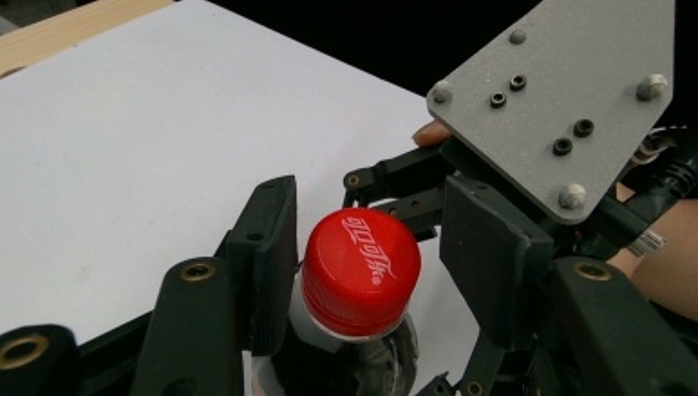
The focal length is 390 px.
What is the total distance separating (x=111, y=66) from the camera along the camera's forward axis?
1.362ft

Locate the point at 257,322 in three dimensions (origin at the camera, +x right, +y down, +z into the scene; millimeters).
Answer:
(-19, 26, 82)

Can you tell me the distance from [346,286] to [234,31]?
19.91 inches

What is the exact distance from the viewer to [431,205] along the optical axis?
0.169 m

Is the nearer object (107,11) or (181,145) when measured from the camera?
(181,145)

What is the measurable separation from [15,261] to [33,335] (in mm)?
277

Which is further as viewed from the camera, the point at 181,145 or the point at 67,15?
the point at 67,15

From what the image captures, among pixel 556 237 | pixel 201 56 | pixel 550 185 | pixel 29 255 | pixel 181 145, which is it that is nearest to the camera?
pixel 550 185

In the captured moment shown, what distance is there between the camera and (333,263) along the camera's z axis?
0.093m

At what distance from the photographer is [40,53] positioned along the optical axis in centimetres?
43.1

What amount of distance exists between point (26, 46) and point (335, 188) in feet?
1.269

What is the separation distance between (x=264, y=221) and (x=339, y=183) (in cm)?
29.5

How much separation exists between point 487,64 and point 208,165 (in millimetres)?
293

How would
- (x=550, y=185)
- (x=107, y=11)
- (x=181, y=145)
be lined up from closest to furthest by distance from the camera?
(x=550, y=185)
(x=181, y=145)
(x=107, y=11)

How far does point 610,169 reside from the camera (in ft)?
0.349

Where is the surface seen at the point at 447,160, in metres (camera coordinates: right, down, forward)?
(0.040, -0.015, 0.160)

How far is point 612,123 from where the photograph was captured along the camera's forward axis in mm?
110

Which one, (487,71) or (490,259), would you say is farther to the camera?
(487,71)

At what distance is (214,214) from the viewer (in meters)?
0.328

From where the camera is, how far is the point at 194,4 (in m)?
0.531

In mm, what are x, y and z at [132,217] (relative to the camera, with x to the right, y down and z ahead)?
(-172, 16, 309)

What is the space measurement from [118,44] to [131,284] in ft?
1.008

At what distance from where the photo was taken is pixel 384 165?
181mm
